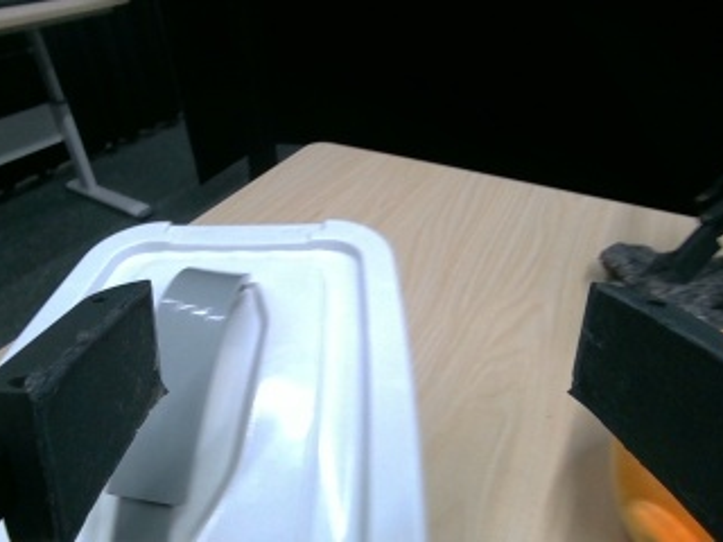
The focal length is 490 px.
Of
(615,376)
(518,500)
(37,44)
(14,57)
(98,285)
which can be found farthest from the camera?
(14,57)

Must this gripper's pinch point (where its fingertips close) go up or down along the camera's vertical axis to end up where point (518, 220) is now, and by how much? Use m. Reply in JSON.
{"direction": "up", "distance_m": 0.061}

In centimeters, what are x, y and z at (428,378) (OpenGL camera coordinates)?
(4.8, -7.8, -36.2)

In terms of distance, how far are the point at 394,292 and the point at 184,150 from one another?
2366 mm

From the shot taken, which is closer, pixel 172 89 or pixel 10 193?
pixel 10 193

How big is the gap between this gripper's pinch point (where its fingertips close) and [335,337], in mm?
106

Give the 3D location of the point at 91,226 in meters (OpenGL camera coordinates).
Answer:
(-1.031, 0.168, -1.792)

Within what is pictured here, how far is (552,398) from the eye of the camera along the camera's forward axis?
349mm

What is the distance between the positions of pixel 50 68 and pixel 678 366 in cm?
212.1

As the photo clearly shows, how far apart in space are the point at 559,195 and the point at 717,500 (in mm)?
548

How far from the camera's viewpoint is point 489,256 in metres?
0.482

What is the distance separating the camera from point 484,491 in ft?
0.967

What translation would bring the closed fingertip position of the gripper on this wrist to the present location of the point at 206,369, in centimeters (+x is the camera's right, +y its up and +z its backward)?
(-5.2, -2.5, -4.5)

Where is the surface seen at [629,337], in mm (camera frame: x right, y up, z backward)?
(46, -11, -88)

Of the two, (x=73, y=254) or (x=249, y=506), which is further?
(x=73, y=254)

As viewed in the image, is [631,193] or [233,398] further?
[631,193]

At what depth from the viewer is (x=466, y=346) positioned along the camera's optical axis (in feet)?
1.274

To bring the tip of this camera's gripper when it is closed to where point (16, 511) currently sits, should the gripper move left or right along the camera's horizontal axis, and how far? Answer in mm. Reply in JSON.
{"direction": "left", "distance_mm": 46}

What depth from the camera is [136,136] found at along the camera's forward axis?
247.6 cm

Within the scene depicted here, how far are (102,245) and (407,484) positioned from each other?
0.681 feet

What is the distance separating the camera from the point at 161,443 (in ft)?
0.497

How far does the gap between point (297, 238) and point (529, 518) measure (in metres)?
0.205

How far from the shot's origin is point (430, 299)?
1.416ft

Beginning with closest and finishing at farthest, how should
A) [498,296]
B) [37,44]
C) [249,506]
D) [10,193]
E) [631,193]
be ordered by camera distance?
[249,506] → [498,296] → [631,193] → [37,44] → [10,193]

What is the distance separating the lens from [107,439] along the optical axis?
0.075 meters

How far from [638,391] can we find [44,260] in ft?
6.326

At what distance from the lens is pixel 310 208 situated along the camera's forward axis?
21.95 inches
